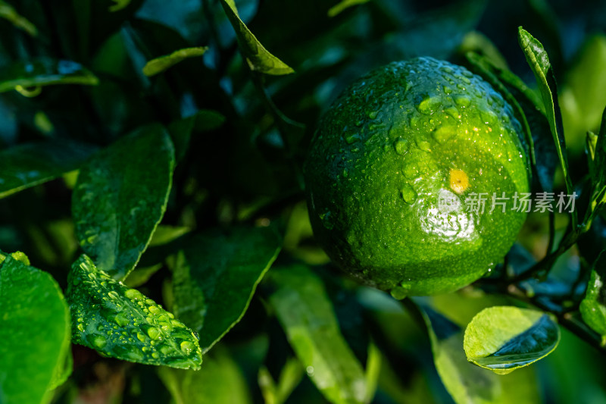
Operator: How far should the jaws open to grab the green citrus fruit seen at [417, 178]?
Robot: 6.3 cm
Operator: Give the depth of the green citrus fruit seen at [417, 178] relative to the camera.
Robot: 20.4 cm
